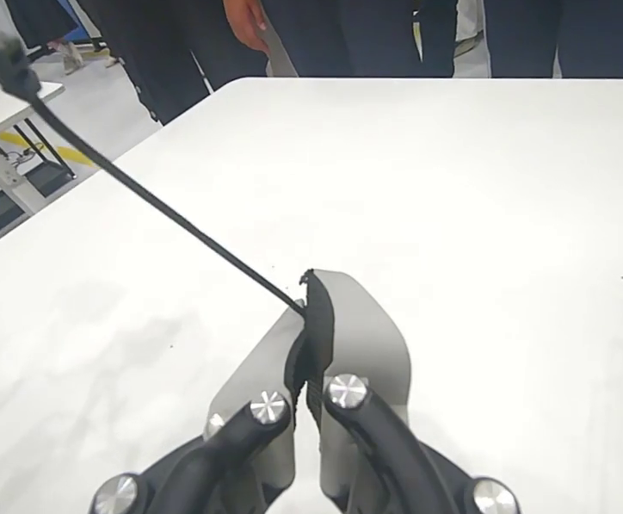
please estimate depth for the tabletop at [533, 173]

Its depth is about 0.28 m.

